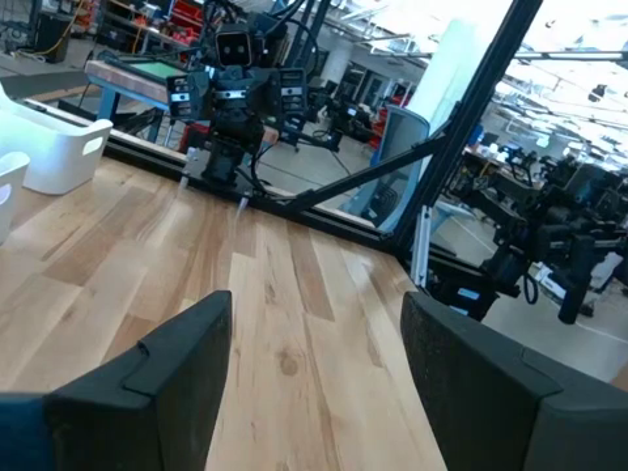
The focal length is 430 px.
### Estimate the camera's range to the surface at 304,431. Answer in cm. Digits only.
32.7

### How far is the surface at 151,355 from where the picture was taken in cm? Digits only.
6.8

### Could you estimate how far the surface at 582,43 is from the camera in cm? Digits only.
406.8

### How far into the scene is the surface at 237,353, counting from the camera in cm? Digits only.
37.5

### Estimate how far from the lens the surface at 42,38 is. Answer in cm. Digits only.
417.9

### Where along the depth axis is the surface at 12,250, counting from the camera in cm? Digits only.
37.2

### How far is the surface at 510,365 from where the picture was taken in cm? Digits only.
7.0

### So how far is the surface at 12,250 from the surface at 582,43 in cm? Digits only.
494.4

